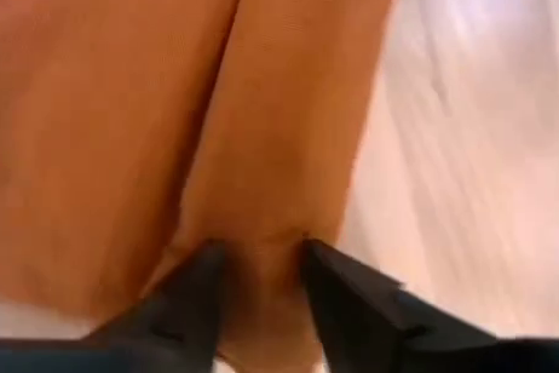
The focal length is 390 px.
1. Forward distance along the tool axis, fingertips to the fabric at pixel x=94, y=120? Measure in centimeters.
The fabric at pixel x=94, y=120: 0.9 cm.
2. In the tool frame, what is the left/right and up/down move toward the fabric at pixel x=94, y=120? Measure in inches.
The gripper should go 1.8 in to the left and 1.5 in up.
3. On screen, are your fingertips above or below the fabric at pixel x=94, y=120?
The fingertips appear below the fabric at pixel x=94, y=120 in the frame.
